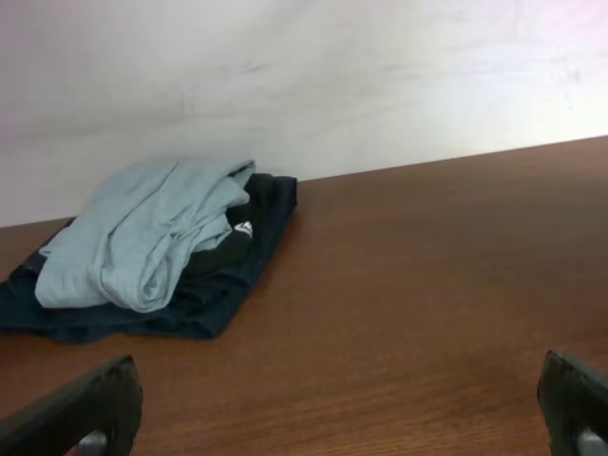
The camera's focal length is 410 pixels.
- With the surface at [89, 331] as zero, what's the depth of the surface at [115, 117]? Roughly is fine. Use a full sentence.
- Compared with the surface at [89, 331], the surface at [115, 117] is farther from the lens by 20 cm.
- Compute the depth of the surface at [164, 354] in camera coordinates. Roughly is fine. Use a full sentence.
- The estimated depth of the surface at [164, 354] from the camera is 36 cm.
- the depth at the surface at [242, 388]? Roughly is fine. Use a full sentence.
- Seen from the camera, the surface at [242, 388] lies at a depth of 31 cm.
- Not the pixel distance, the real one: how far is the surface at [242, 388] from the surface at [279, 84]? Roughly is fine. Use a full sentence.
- The distance from the surface at [242, 388] to the surface at [279, 84] is 40 cm.
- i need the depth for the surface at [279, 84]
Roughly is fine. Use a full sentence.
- The camera's distance to the surface at [279, 84] comes out to 56 cm.
